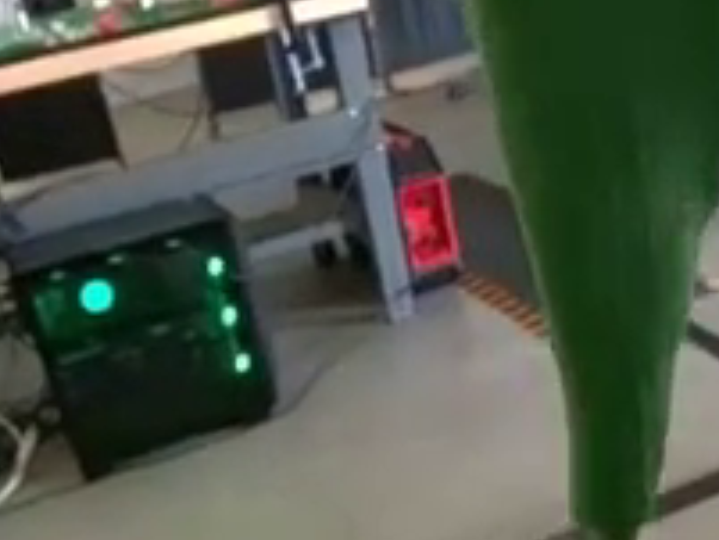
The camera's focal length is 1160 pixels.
Along the viewing direction, how far away is the broad leaf at <602, 76>, in m?
Approximately 0.08 m

Along the viewing direction, how far away is the spot at <384, 520>, in m?
Approximately 2.14 m

Along the viewing direction, how far away is the spot at <395, 345>, in m?
Approximately 2.83 m

Along the viewing direction, how far away is the spot at <155, 327>, in m?
Approximately 2.54 m

Along the viewing direction, how far away is the spot at <202, 534>, in m?
Approximately 2.23 m

Along the viewing direction, how far away is the spot at <1, 237>, in m?
Approximately 2.58 m

distance from the broad leaf at <602, 76> to the spot at <105, 69>, in m?
Approximately 2.55 m

